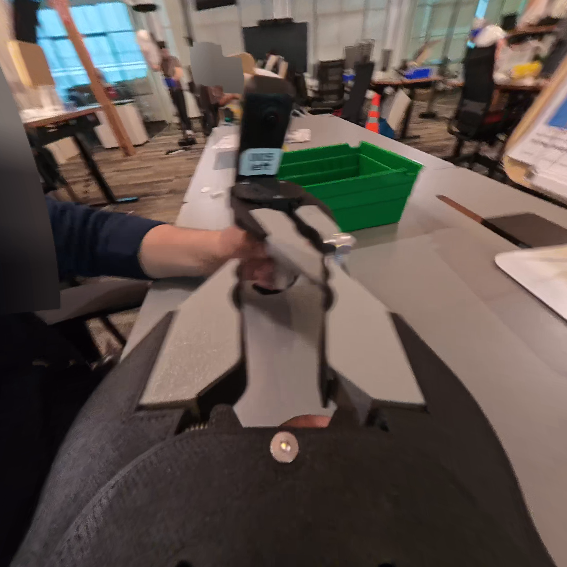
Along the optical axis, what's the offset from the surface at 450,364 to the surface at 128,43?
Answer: 4614 mm
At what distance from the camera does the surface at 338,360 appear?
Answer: 73 mm
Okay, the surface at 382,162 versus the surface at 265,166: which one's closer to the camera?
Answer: the surface at 265,166
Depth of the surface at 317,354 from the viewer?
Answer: 260 mm
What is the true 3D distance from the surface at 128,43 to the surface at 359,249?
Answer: 7357 mm
